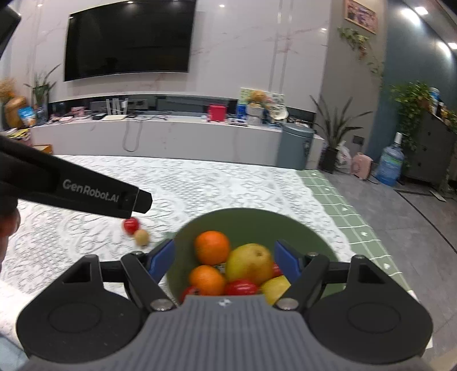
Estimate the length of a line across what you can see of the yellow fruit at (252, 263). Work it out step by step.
Physical size ≈ 5.5 cm
Edges: (227, 260), (273, 266)
Size in pixels = √((273 - 227)² + (266 - 260)²) = 46 px
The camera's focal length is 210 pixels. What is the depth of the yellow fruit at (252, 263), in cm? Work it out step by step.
Distance from the camera = focal length × physical size / size in pixels = 210 × 5.5 / 46 = 25.1 cm
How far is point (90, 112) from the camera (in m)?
1.647
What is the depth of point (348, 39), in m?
1.434
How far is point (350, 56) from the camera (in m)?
1.510
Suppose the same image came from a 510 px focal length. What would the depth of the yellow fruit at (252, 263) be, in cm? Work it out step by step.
Distance from the camera = focal length × physical size / size in pixels = 510 × 5.5 / 46 = 61.0 cm
